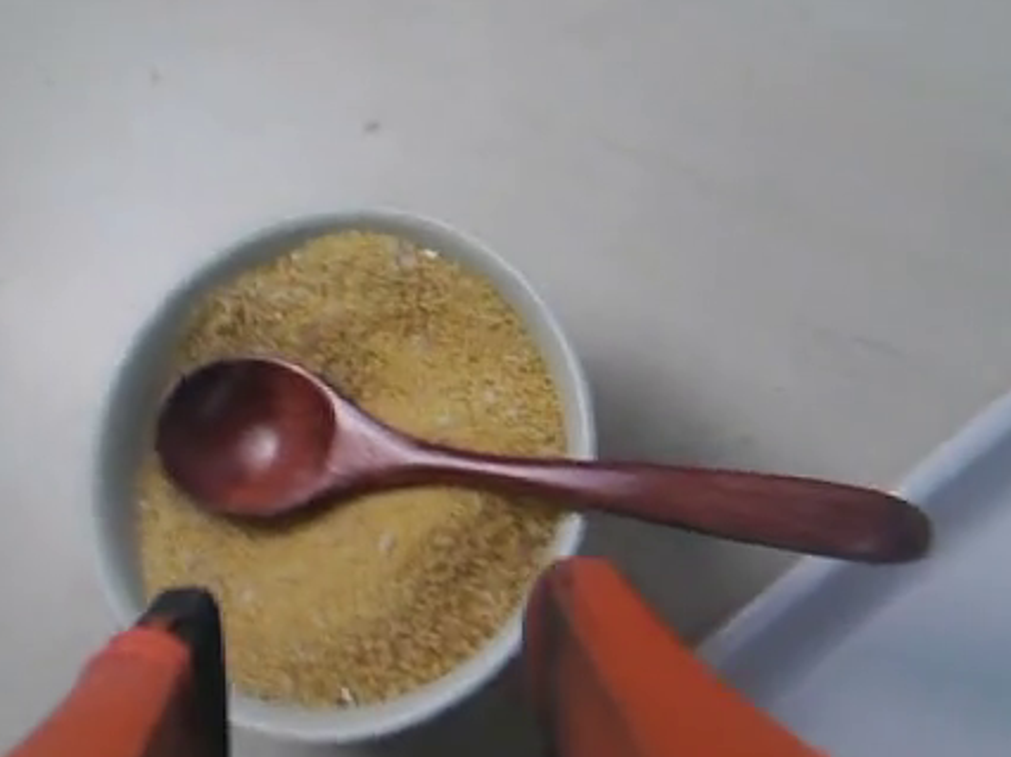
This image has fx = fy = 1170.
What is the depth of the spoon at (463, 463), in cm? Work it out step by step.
Actual size ≈ 17.1 cm
Endpoints: (157, 429), (921, 514)
Size in pixels = √((921 - 157)² + (514 - 429)²) = 769 px
Depth = focal length · actual size / size in pixels = 1170 · 17.1 / 769 = 26.0 cm
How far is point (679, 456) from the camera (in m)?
0.298
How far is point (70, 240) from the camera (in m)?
0.381
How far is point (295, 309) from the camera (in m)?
0.293
